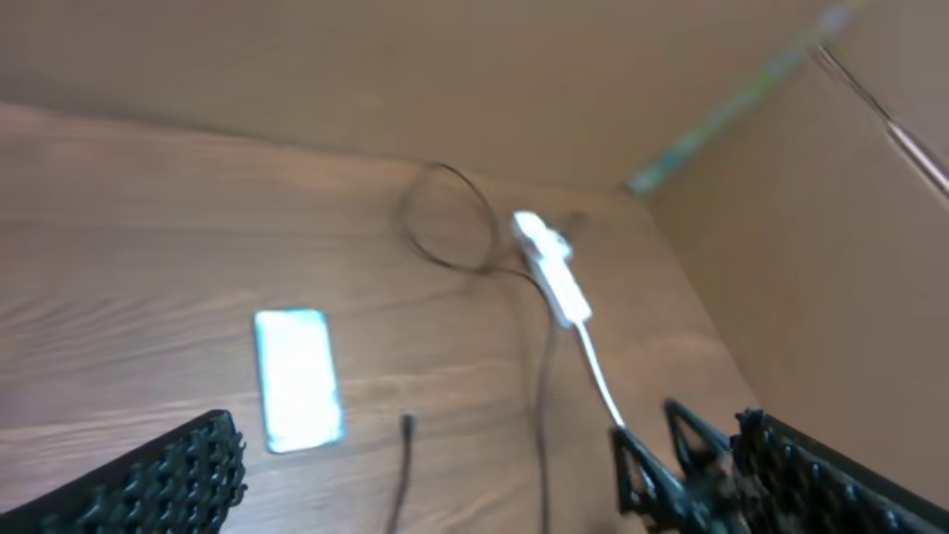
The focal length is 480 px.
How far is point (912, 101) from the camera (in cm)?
78.2
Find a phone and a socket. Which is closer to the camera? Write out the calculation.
Phone: pixel (297, 378), depth ≈ 52.6 cm
Socket: pixel (552, 267), depth ≈ 82.0 cm
Compare the depths: 52.6 < 82.0
Closer: phone
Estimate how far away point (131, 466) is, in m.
0.07
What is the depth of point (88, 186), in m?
0.53
